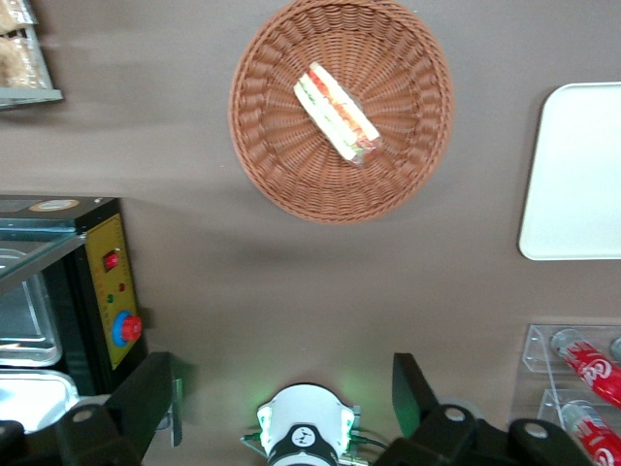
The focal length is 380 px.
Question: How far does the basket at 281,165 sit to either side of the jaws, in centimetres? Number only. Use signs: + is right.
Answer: -3.2

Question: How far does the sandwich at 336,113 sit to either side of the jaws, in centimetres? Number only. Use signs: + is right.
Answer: +4.2

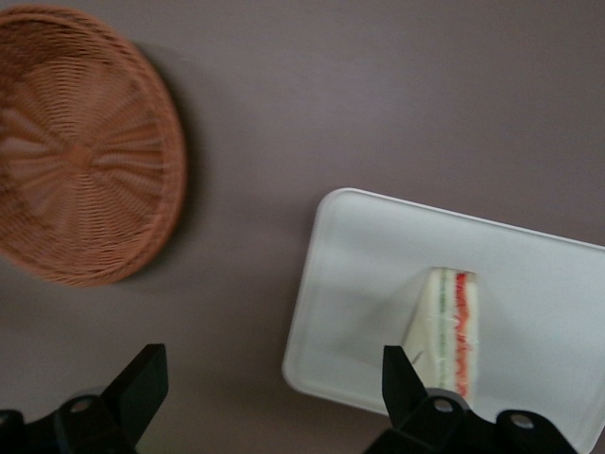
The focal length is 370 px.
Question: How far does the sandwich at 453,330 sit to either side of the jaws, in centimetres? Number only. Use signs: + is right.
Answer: +16.4

